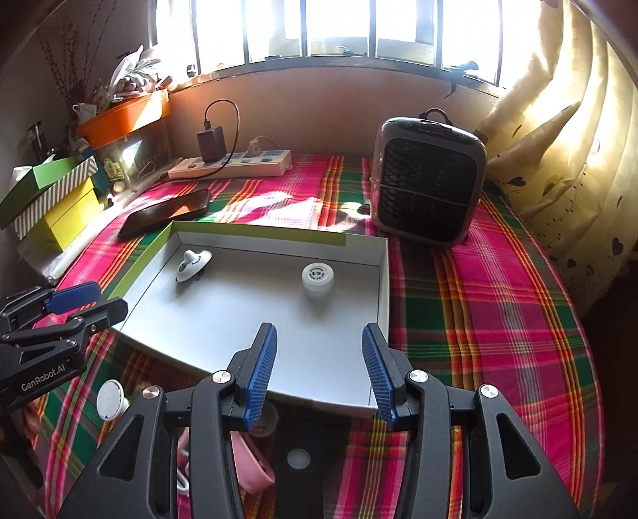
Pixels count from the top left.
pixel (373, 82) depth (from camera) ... 0.379 meters
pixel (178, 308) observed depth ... 0.205 meters
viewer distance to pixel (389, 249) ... 0.257 meters
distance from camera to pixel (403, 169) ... 0.214 meters
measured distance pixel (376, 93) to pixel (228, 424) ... 0.539 meters
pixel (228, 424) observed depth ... 0.064 meters
